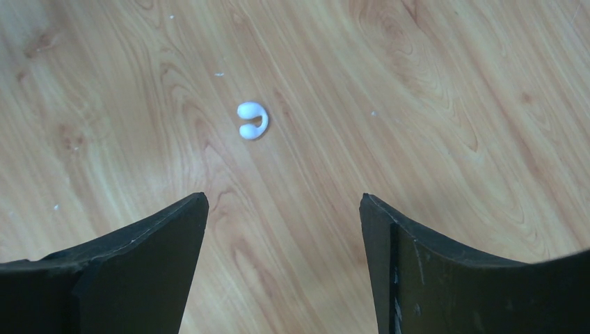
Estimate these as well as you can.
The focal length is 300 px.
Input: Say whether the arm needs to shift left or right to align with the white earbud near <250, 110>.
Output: left
